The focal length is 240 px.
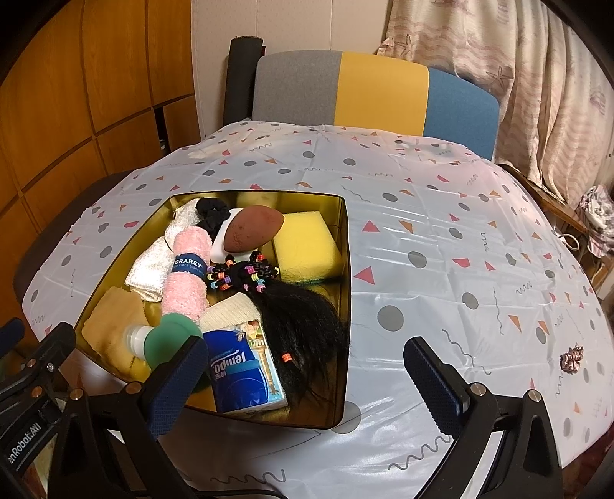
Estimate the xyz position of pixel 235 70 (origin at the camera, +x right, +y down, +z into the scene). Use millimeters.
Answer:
(-349, -977, 826)

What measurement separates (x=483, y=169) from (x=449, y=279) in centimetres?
51.9

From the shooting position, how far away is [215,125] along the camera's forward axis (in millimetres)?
1224

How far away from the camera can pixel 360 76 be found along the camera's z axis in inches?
27.97

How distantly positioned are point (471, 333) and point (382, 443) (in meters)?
0.17

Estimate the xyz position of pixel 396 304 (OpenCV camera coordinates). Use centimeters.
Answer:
(10.4, 4.2, 25.5)

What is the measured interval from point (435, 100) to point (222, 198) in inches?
37.82

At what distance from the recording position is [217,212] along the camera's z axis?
29.6 centimetres

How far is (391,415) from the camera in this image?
171mm

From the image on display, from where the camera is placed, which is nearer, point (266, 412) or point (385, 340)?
point (266, 412)

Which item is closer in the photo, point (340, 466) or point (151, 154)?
point (340, 466)

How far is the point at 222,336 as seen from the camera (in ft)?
0.60

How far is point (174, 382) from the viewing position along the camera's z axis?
7.1 centimetres

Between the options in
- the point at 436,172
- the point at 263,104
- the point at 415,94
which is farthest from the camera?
the point at 263,104

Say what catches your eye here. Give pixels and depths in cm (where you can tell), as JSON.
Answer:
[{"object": "gold tin", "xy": [344, 268]}, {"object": "desk", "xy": [441, 238], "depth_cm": 35.1}]

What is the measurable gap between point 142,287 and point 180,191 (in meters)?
0.29

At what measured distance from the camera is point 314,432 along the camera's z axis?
16.3 centimetres

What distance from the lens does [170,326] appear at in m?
0.19
